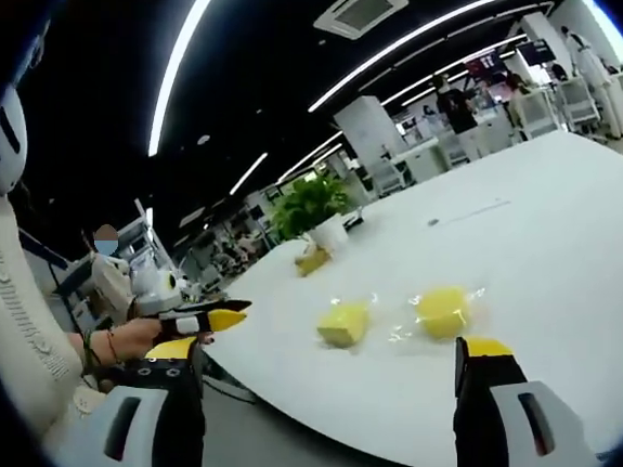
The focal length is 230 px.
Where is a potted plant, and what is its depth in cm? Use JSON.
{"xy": [310, 211], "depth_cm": 81.5}
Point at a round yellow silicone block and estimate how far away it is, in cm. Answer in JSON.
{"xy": [442, 307], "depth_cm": 27.9}
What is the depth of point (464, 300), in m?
0.261
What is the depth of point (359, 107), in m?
4.865
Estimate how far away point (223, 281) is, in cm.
518.3
